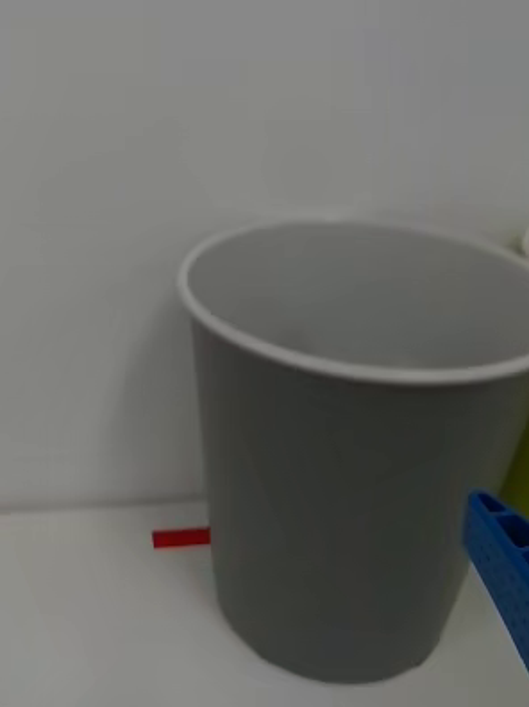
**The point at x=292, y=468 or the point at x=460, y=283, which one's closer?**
the point at x=292, y=468

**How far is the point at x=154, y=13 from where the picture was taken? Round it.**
39 centimetres

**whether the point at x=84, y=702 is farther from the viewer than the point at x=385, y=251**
no

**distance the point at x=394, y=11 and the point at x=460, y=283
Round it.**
17 centimetres

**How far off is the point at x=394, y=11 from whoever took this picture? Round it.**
42 centimetres

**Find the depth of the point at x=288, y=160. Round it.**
45 centimetres

